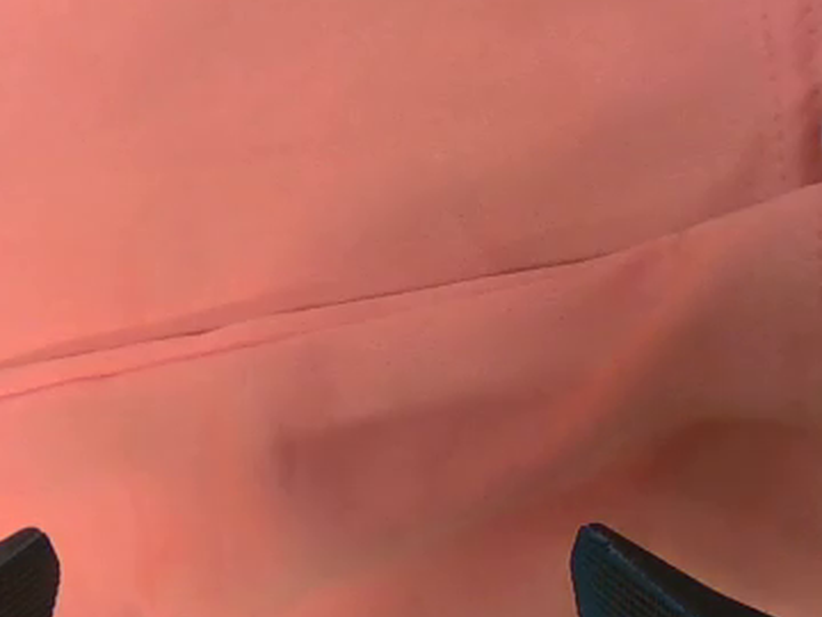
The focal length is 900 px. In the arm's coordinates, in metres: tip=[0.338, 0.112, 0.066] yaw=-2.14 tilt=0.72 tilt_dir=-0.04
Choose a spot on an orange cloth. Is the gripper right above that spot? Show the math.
Orange cloth: at (309, 241)
Spot straight below the gripper: (410, 462)
Gap right in the picture ≈ -0.023 m
Gap up in the picture ≈ 0.046 m
Picture right, in the arm's axes = (cos(yaw), sin(yaw)) = (cos(-2.14), sin(-2.14)) = (-0.539, -0.842)
Picture up, in the arm's axes = (-sin(yaw), cos(yaw)) = (0.842, -0.539)
Move = gap right · picture right + gap up · picture up = -0.023 · (-0.539, -0.842) + 0.046 · (0.842, -0.539) = (0.051, -0.005) m
Target = tip + move = (0.338, 0.112) + (0.051, -0.005) = (0.389, 0.107) m
Distance to move = √(0.051² + (-0.005)²) = 0.051 m
Lined up (within 0.02 m)? 0.051 ≥ 0.02, so no
